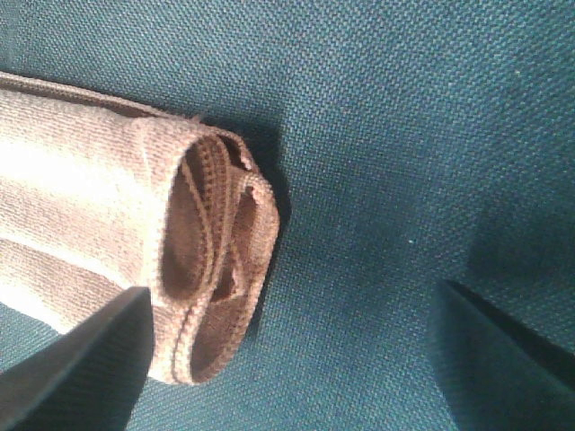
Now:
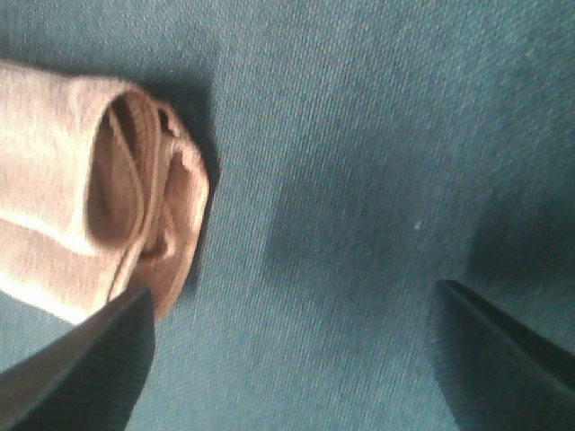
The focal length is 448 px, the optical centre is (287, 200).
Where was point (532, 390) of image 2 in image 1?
on the gripper
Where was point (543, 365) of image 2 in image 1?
on the gripper
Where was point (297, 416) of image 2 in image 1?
out of view
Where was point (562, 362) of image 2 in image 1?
on the gripper
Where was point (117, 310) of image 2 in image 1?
on the gripper
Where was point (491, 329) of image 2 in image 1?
on the gripper
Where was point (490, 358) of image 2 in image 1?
on the gripper
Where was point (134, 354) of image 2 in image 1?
on the gripper
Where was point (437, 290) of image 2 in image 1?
on the gripper
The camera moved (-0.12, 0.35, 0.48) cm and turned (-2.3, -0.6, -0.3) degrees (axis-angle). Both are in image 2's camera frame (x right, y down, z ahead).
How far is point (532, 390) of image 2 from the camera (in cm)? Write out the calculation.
Match in image 1: it moves with the camera, so can't triangulate
Estimated depth ≈ 7.5 cm
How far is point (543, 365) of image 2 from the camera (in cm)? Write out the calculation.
Match in image 1: it moves with the camera, so can't triangulate
Estimated depth ≈ 7.7 cm
